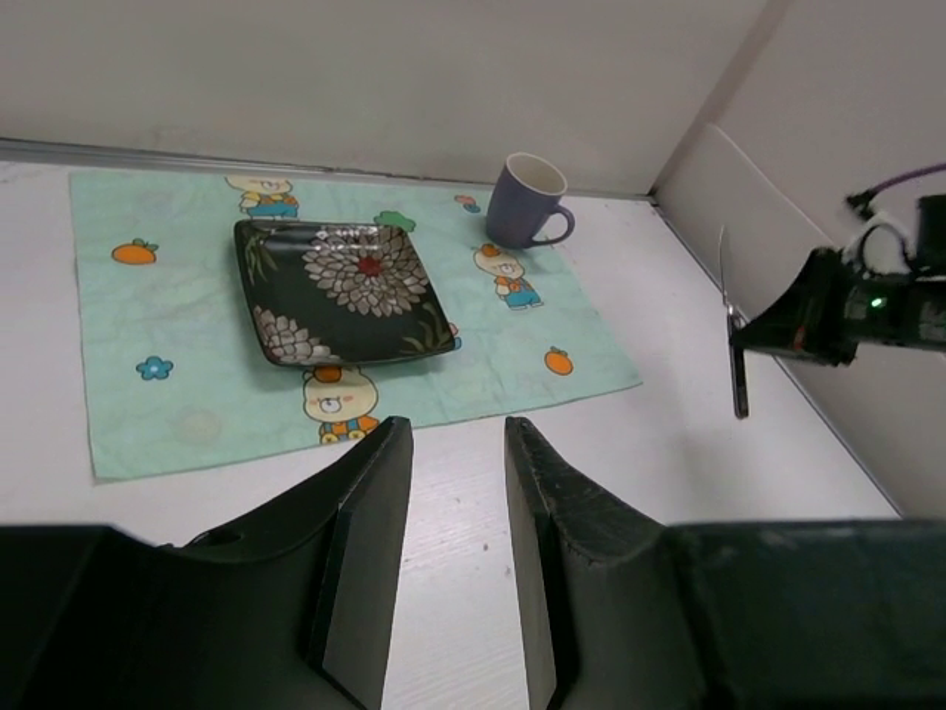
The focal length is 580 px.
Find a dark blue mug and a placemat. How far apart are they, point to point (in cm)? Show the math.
Dark blue mug: pixel (529, 188), depth: about 68.9 cm
Placemat: pixel (185, 395), depth: about 47.4 cm
Offset across the image: about 38.3 cm
Depth offset = 68.9 - 47.4 = 21.5 cm
Distance = sqrt(offset across the image^2 + depth offset^2) = sqrt(38.3^2 + 21.5^2) = 43.9 cm
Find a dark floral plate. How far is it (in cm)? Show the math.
Location: (340, 295)
Edges: (244, 293), (433, 293)
Size in pixels = 433 - 244 = 189 px
Real size: about 19.4 cm
Distance = focal length * real size / size in pixels = 580 * 19.4 / 189 = 59.5 cm
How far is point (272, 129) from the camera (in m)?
0.686
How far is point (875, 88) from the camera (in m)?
0.752
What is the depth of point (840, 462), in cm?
75.7
